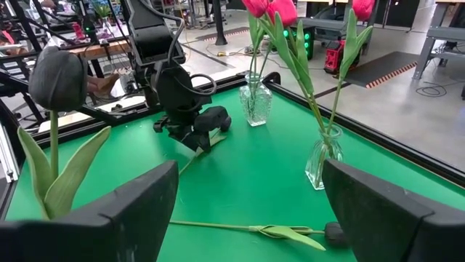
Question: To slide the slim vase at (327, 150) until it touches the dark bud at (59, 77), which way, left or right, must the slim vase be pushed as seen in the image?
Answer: Left.

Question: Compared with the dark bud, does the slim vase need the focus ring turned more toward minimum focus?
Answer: No.

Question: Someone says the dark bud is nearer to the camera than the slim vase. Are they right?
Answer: Yes.

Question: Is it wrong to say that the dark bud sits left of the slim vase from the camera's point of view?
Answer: No.

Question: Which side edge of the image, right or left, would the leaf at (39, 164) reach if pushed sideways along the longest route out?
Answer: Right.

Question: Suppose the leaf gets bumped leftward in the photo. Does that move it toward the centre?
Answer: No.

